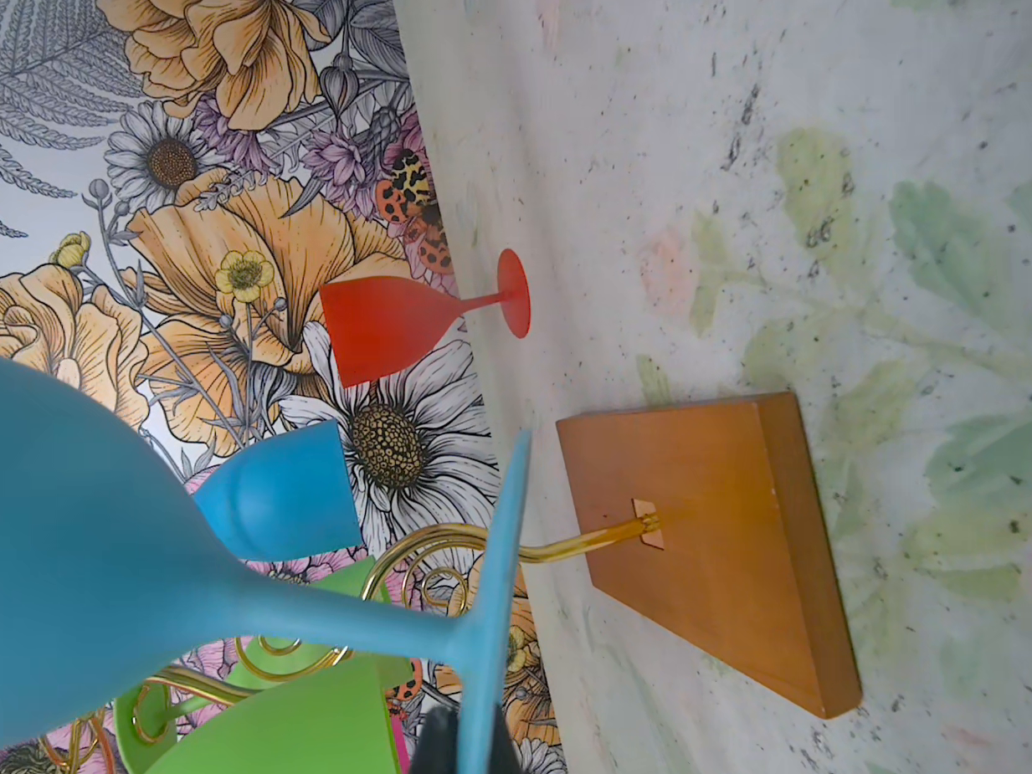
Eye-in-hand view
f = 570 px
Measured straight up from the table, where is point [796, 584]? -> 2.1 cm
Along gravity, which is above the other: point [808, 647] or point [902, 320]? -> point [808, 647]
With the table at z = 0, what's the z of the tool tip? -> 16.8 cm
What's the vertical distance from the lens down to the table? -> 17.5 cm
